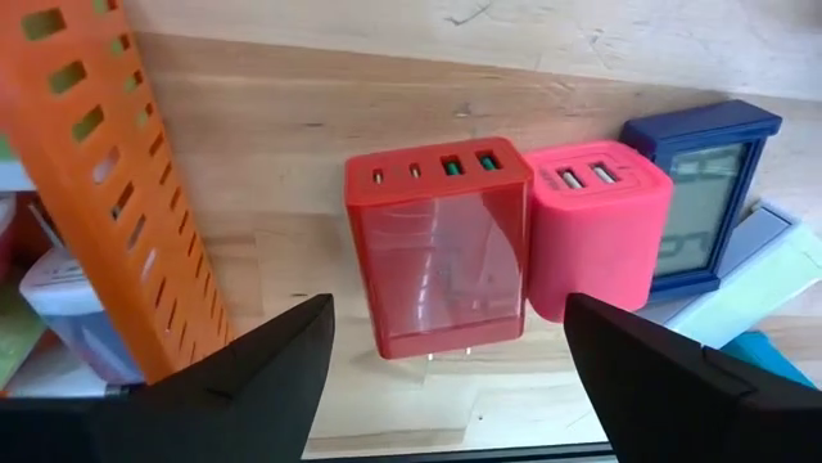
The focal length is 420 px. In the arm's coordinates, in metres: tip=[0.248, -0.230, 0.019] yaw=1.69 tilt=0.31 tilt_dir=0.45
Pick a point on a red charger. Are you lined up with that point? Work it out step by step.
Red charger: pixel (437, 245)
Spot straight below the gripper: (451, 300)
Offset right in the picture ≈ -0.004 m
Offset up in the picture ≈ 0.018 m
Picture right, in the arm's axes = (cos(yaw), sin(yaw)) = (cos(1.69), sin(1.69)) = (-0.119, 0.993)
Picture up, in the arm's axes = (-sin(yaw), cos(yaw)) = (-0.993, -0.119)
Move = offset right · picture right + offset up · picture up = -0.004 · (-0.119, 0.993) + 0.018 · (-0.993, -0.119) = (-0.017, -0.006) m
Target = tip + move = (0.248, -0.230) + (-0.017, -0.006) = (0.231, -0.236) m
Length of the move = √((-0.017)² + (-0.006)²) = 0.018 m
Lined up (within 0.02 m)? 0.018 < 0.02, so yes
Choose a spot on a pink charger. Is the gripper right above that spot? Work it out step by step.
Pink charger: pixel (600, 229)
Spot straight below the gripper: (451, 300)
Offset right in the picture ≈ 0.034 m
Offset up in the picture ≈ 0.023 m
Picture right, in the arm's axes = (cos(yaw), sin(yaw)) = (cos(1.69), sin(1.69)) = (-0.119, 0.993)
Picture up, in the arm's axes = (-sin(yaw), cos(yaw)) = (-0.993, -0.119)
Move = offset right · picture right + offset up · picture up = 0.034 · (-0.119, 0.993) + 0.023 · (-0.993, -0.119) = (-0.027, 0.031) m
Target = tip + move = (0.248, -0.230) + (-0.027, 0.031) = (0.221, -0.199) m
Length of the move = √((-0.027)² + 0.031²) = 0.041 m
Lined up (within 0.02 m)? 0.041 ≥ 0.02, so no
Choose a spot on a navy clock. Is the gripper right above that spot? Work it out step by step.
Navy clock: pixel (700, 181)
Spot straight below the gripper: (451, 300)
Offset right in the picture ≈ 0.073 m
Offset up in the picture ≈ 0.023 m
Picture right, in the arm's axes = (cos(yaw), sin(yaw)) = (cos(1.69), sin(1.69)) = (-0.119, 0.993)
Picture up, in the arm's axes = (-sin(yaw), cos(yaw)) = (-0.993, -0.119)
Move = offset right · picture right + offset up · picture up = 0.073 · (-0.119, 0.993) + 0.023 · (-0.993, -0.119) = (-0.032, 0.070) m
Target = tip + move = (0.248, -0.230) + (-0.032, 0.070) = (0.216, -0.160) m
Length of the move = √((-0.032)² + 0.070²) = 0.077 m
Lined up (within 0.02 m)? 0.077 ≥ 0.02, so no
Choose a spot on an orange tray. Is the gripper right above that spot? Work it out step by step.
Orange tray: pixel (109, 193)
Spot straight below the gripper: (451, 300)
Offset right in the picture ≈ -0.063 m
Offset up in the picture ≈ 0.045 m
Picture right, in the arm's axes = (cos(yaw), sin(yaw)) = (cos(1.69), sin(1.69)) = (-0.119, 0.993)
Picture up, in the arm's axes = (-sin(yaw), cos(yaw)) = (-0.993, -0.119)
Move = offset right · picture right + offset up · picture up = -0.063 · (-0.119, 0.993) + 0.045 · (-0.993, -0.119) = (-0.037, -0.068) m
Target = tip + move = (0.248, -0.230) + (-0.037, -0.068) = (0.211, -0.298) m
Length of the move = √((-0.037)² + (-0.068)²) = 0.077 m
Lined up (within 0.02 m)? 0.077 ≥ 0.02, so no
